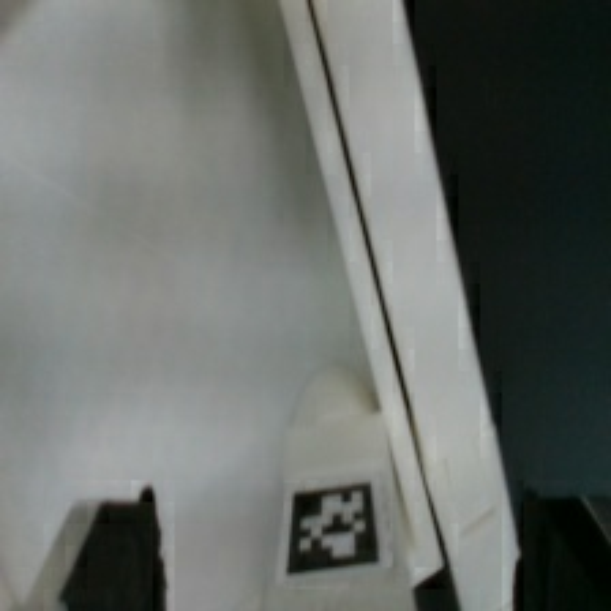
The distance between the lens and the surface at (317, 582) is 9 cm.
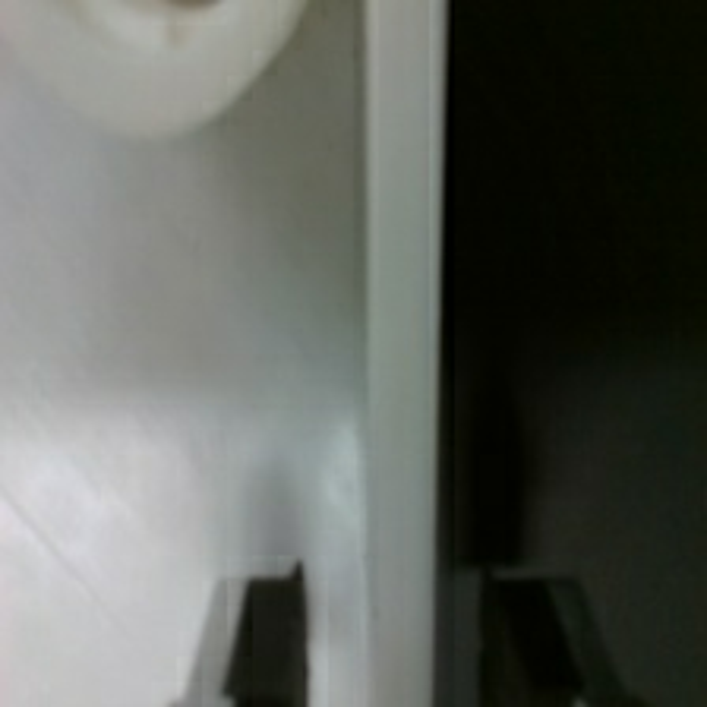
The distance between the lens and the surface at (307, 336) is 8 cm.
